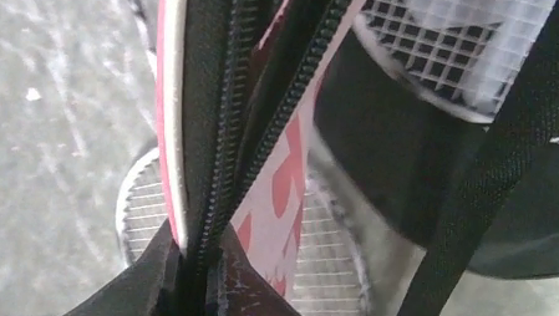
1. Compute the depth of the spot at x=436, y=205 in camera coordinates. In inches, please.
12.3
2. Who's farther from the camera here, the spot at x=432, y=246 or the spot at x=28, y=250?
spot at x=28, y=250
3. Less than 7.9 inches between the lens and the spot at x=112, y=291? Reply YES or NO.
YES
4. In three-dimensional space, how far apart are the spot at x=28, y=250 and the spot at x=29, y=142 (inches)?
4.8
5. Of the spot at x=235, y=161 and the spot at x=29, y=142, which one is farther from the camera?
spot at x=29, y=142
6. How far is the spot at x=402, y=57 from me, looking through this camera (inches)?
11.7
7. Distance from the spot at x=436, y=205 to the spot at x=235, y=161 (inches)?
9.2
